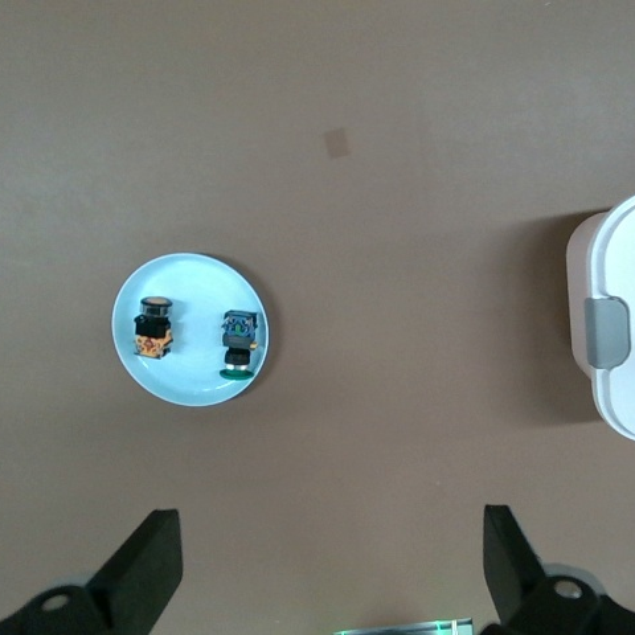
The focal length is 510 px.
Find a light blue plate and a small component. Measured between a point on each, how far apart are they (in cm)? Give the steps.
Light blue plate: pixel (203, 287), depth: about 60.5 cm
Small component: pixel (154, 330), depth: about 58.6 cm
Gap in the image plane: about 7.1 cm
Depth gap = 60.5 - 58.6 = 1.9 cm
Total distance = sqrt(gap in the image plane^2 + depth gap^2) = sqrt(7.1^2 + 1.9^2) = 7.3 cm
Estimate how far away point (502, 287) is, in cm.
60.0
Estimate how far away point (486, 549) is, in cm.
14.5
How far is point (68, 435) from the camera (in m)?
0.651
